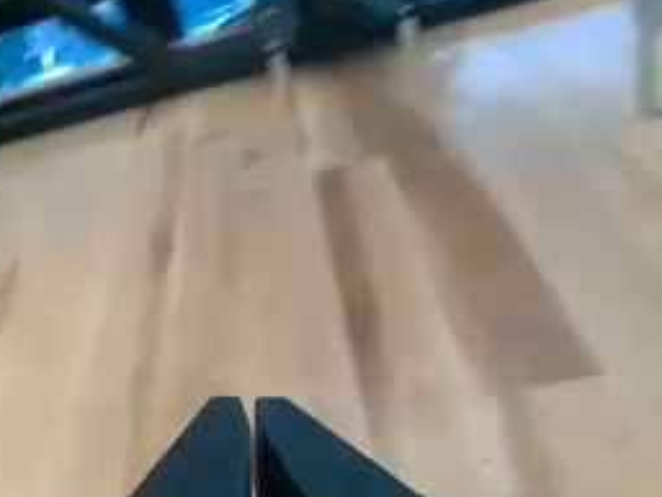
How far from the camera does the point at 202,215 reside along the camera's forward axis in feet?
1.663

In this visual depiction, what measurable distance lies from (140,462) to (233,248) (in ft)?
0.536

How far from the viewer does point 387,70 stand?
653mm

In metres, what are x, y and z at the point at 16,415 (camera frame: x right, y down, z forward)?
(-0.145, 0.077, 0.365)

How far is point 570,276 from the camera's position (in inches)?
14.89

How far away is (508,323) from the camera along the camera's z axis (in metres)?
0.358

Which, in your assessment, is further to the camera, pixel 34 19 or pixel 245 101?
pixel 34 19

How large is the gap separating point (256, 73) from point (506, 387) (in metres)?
0.459

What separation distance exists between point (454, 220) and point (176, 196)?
0.191 m

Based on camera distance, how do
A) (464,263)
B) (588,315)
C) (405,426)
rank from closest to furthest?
(405,426)
(588,315)
(464,263)

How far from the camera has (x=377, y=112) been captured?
23.14 inches

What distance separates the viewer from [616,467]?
283 mm

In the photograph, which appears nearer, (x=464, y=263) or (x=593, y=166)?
(x=464, y=263)

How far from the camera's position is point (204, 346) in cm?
38.6

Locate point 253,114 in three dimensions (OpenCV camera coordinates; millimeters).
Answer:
(-61, -102, 638)

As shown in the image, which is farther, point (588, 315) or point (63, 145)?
point (63, 145)

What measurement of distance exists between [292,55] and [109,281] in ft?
1.048

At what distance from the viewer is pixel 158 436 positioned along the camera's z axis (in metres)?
0.335

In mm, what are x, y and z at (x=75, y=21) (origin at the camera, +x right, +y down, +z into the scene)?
(-216, -192, 684)

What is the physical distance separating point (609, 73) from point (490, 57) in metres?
0.094

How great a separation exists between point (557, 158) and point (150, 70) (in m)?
0.375

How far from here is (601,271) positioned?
37.8 cm

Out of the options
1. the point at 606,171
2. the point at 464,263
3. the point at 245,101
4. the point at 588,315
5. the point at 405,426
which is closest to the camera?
the point at 405,426
